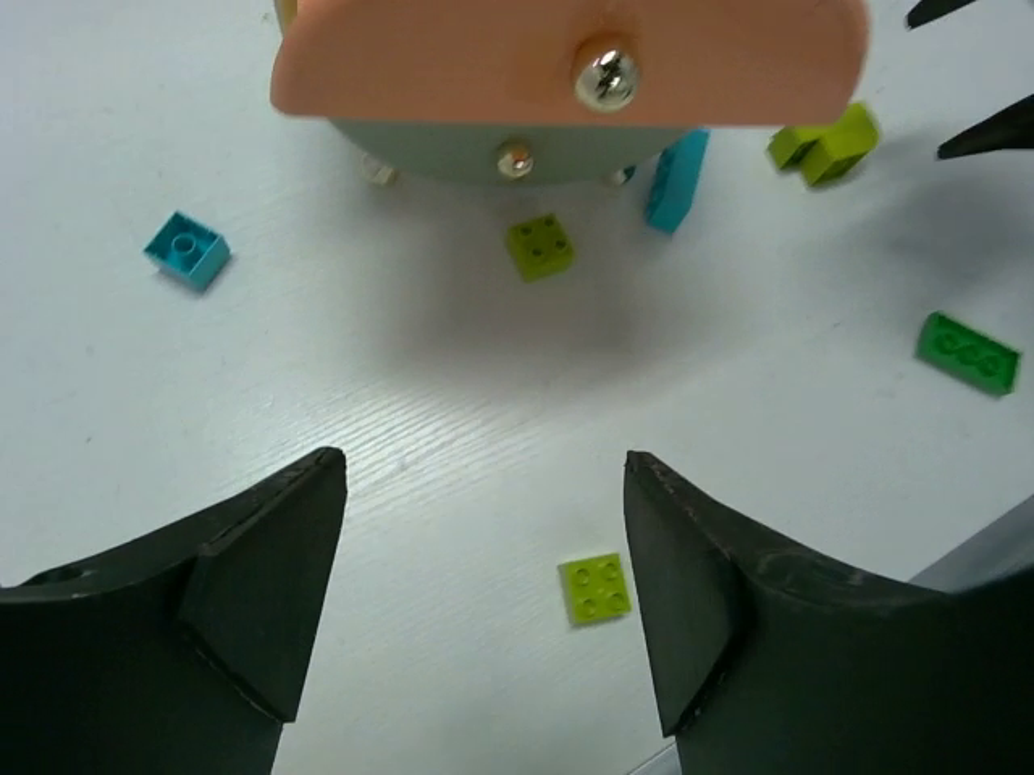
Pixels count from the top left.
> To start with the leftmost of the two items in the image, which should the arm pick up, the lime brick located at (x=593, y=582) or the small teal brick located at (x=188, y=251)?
the small teal brick
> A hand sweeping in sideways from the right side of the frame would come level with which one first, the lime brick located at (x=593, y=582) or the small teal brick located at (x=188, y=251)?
the lime brick
